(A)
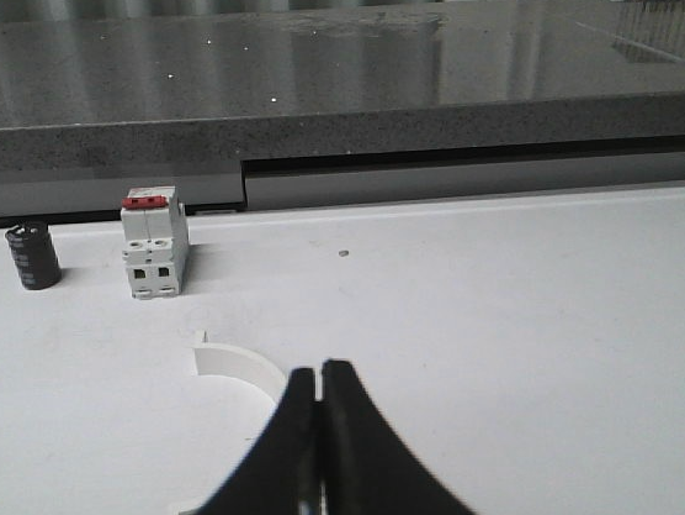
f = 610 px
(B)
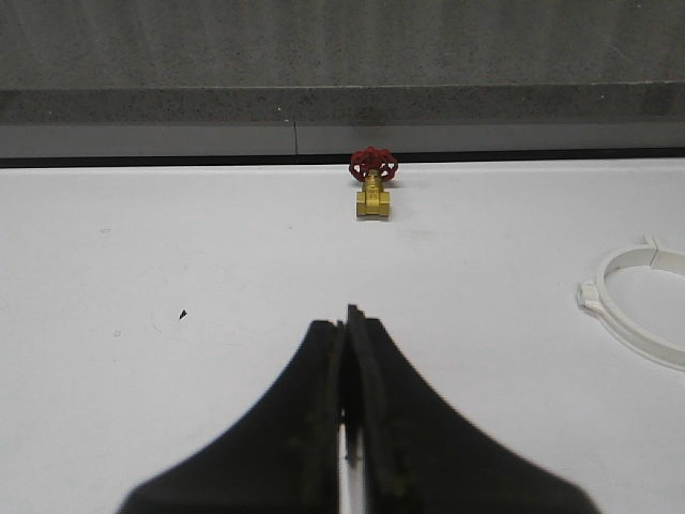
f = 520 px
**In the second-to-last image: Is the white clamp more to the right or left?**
Left.

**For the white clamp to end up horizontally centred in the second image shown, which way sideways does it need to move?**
Left.

